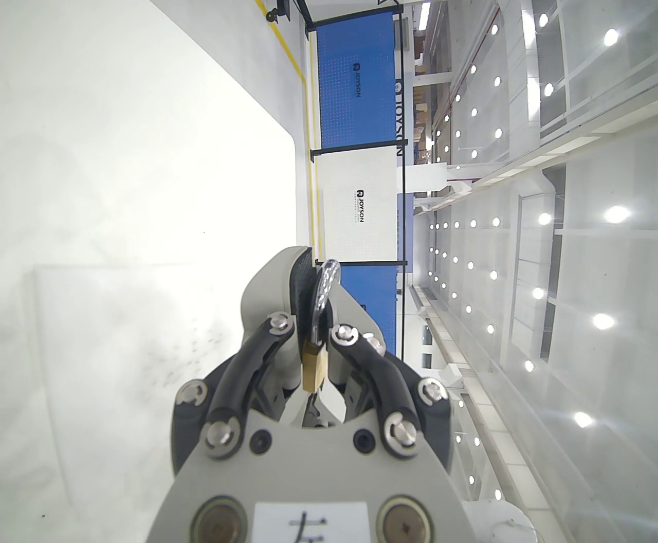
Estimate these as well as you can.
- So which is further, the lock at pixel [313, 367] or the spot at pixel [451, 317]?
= spot at pixel [451, 317]
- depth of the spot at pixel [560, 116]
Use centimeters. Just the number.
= 340.5
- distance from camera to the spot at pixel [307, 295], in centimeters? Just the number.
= 11.7
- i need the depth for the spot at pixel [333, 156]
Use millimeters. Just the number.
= 2909
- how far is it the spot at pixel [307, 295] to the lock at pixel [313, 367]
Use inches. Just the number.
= 1.4
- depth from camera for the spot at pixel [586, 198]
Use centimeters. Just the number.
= 334.4
